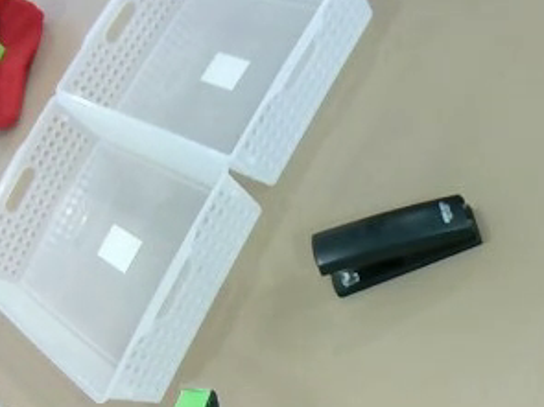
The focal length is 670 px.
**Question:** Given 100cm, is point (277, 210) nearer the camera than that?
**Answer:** yes

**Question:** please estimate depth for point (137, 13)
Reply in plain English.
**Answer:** The depth of point (137, 13) is 73.3cm.

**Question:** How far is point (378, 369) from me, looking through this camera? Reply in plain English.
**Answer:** The distance from the camera to point (378, 369) is 47.1cm.

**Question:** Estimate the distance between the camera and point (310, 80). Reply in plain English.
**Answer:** The photo places point (310, 80) at a depth of 57.2cm.

